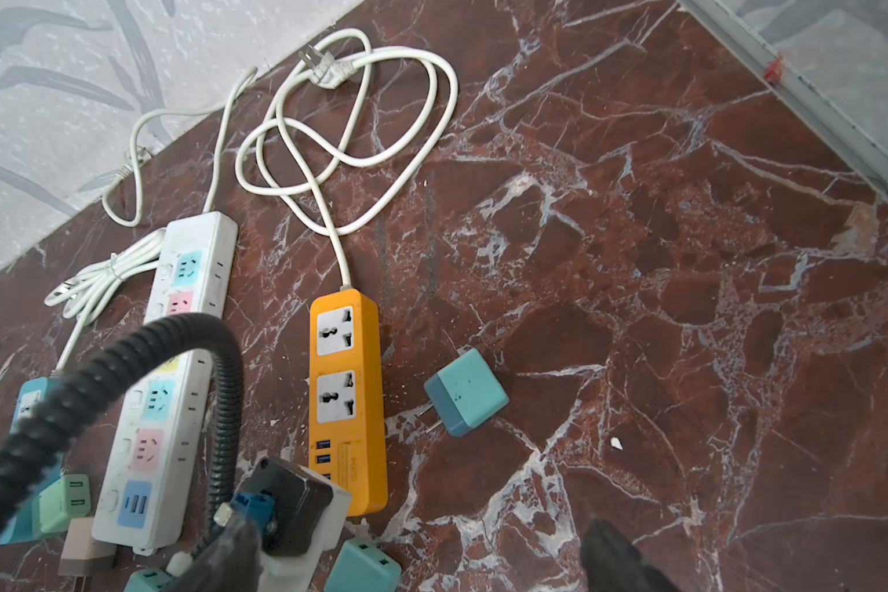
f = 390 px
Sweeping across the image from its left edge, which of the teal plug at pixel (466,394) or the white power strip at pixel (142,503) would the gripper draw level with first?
the white power strip
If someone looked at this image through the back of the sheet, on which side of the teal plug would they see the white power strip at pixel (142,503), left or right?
right
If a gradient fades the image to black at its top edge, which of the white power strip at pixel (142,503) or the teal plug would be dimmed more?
the teal plug
